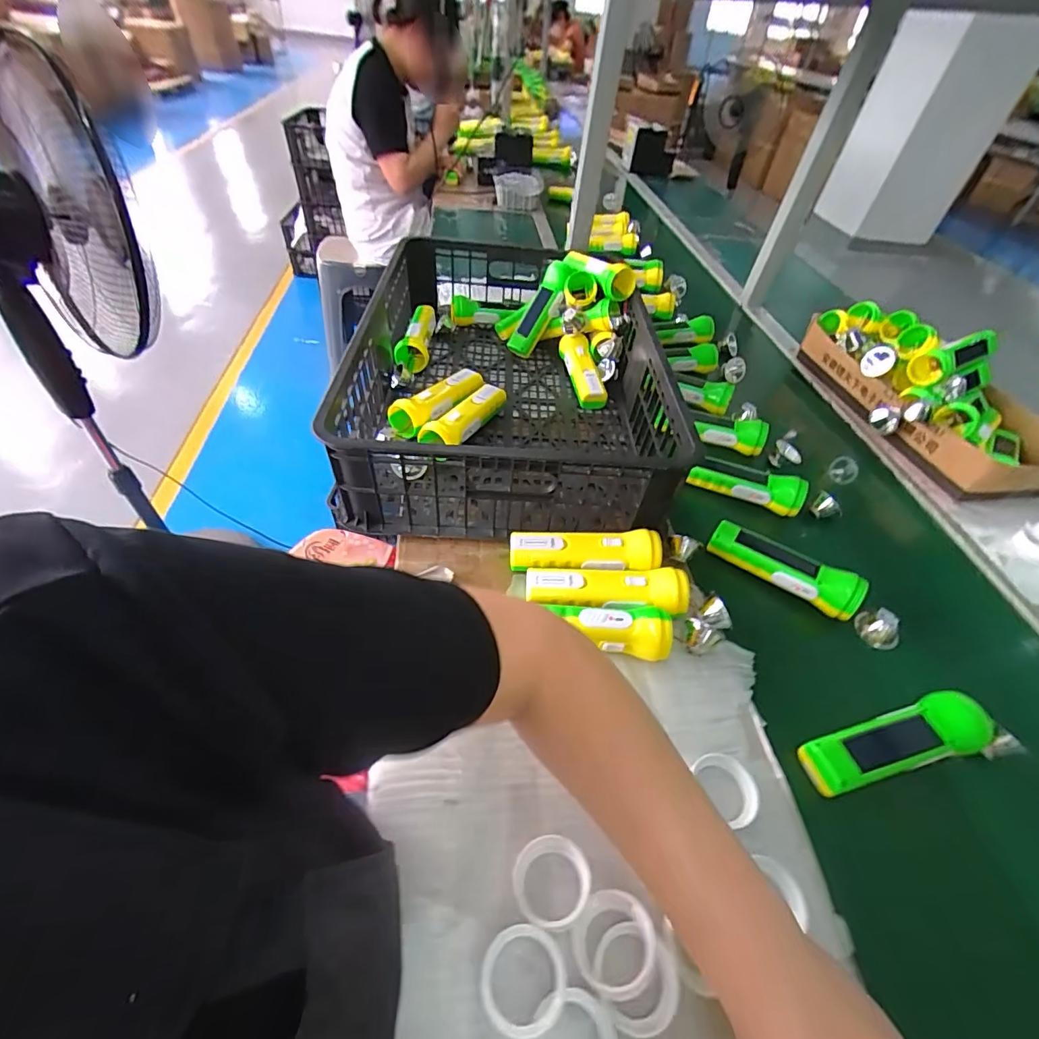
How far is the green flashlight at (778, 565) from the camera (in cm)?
54.6
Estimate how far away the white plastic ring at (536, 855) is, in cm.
34.4
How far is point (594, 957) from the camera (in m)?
0.312
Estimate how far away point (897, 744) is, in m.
0.396
